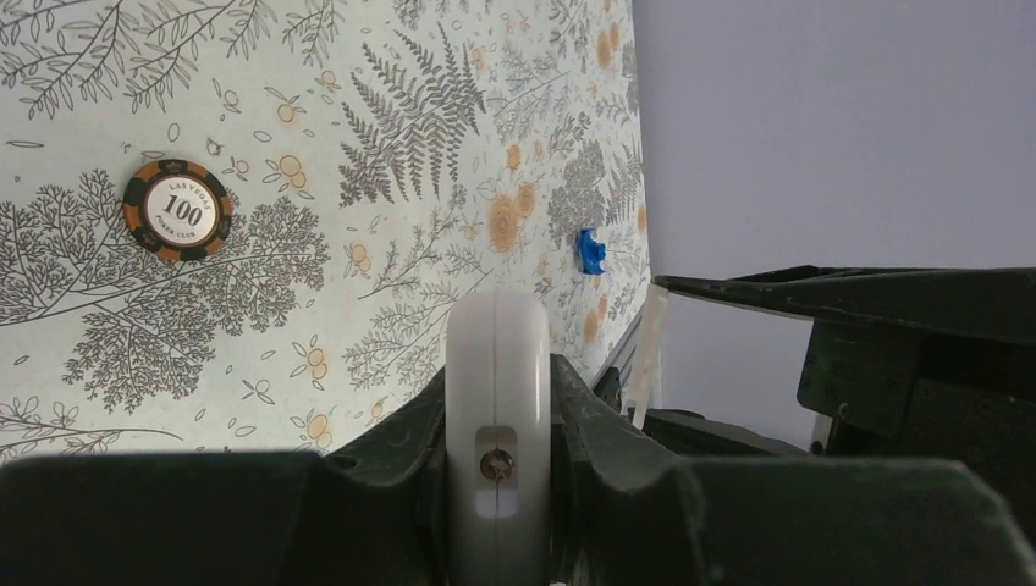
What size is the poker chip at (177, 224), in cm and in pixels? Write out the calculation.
Real span ≈ 3.9 cm
Edge pixels: (177, 160), (177, 260)
Span in the image = 260 - 160 = 100 px
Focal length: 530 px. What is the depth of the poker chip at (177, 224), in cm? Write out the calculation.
Distance = focal length * real span / span in the image = 530 * 3.9 / 100 = 20.7 cm
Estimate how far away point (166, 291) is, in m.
0.205
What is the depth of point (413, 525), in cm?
6.3
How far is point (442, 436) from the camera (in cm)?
9.1
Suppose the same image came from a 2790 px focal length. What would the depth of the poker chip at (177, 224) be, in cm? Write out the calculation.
Distance = focal length * real span / span in the image = 2790 * 3.9 / 100 = 108.8 cm
